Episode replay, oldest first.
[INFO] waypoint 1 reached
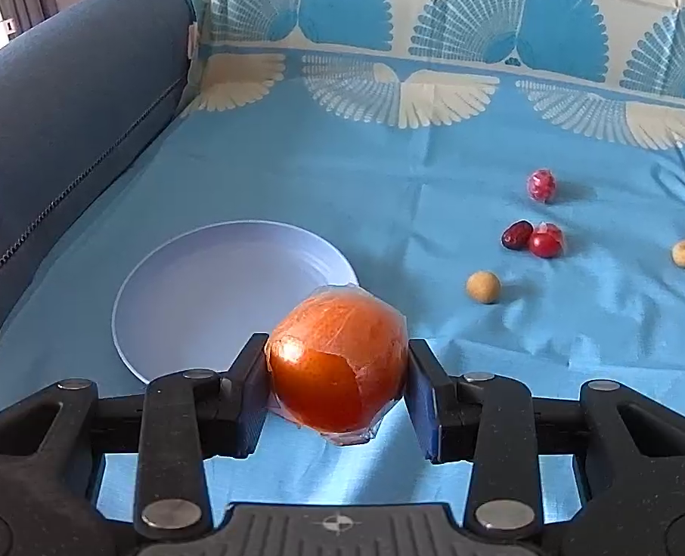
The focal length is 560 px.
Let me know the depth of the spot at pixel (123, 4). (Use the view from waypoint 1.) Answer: approximately 66.1 centimeters
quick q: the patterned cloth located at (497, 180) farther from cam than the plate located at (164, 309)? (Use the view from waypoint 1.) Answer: yes
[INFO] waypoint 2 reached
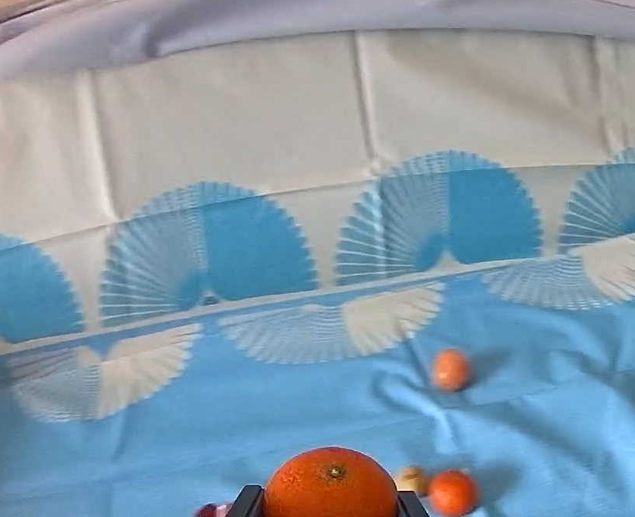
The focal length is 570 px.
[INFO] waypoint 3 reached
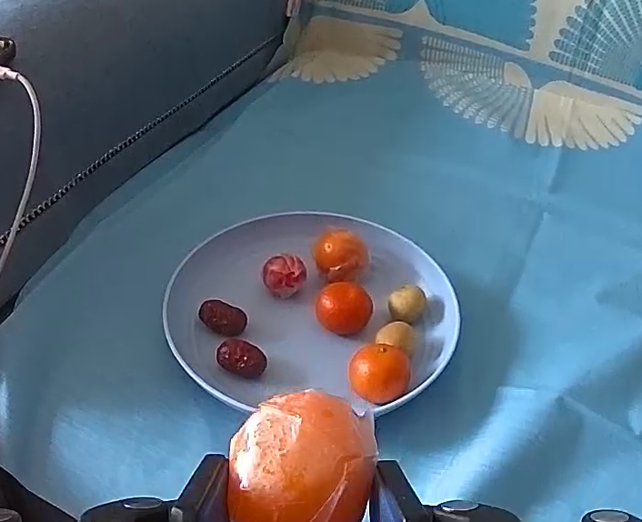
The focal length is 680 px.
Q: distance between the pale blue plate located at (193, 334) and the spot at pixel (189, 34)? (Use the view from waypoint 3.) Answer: approximately 33.3 centimeters
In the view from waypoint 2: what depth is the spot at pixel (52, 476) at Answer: approximately 52.1 centimeters
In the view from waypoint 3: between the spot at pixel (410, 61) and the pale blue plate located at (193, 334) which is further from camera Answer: the spot at pixel (410, 61)
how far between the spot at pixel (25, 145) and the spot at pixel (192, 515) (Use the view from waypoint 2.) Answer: approximately 49.9 centimeters
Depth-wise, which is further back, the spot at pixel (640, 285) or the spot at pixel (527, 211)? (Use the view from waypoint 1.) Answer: the spot at pixel (527, 211)
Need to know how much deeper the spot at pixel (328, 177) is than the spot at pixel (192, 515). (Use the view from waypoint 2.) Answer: approximately 25.4 centimeters
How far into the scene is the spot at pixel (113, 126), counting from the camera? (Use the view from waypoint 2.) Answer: approximately 66.8 centimeters
